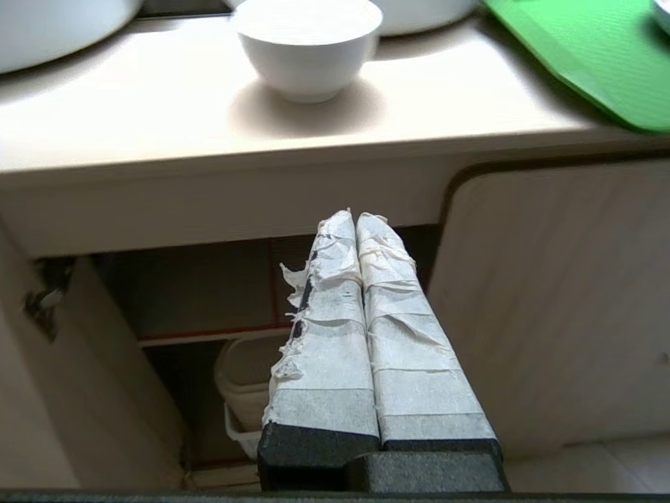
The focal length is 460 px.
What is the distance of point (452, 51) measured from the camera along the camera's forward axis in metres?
0.452

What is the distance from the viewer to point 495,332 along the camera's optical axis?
595 millimetres

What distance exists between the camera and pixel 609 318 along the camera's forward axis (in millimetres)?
608

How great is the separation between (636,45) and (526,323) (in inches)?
12.92

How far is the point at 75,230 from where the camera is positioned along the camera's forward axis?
1.236ft

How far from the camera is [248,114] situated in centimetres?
36.9

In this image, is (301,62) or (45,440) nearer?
(301,62)

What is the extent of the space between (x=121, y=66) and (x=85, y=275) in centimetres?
24.4

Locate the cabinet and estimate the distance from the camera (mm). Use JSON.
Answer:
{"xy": [567, 294], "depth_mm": 551}

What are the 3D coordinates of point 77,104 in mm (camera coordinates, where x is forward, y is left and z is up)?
(379, 220, 125)

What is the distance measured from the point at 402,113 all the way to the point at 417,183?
59 millimetres

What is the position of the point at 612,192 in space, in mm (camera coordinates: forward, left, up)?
(424, -253, 54)

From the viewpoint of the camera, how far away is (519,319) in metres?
0.579

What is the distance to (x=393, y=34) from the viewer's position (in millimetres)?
460

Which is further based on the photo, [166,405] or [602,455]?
[602,455]

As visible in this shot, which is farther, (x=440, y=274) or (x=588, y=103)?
(x=440, y=274)

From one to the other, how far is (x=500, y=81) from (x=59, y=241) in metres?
0.414

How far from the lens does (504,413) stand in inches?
32.36
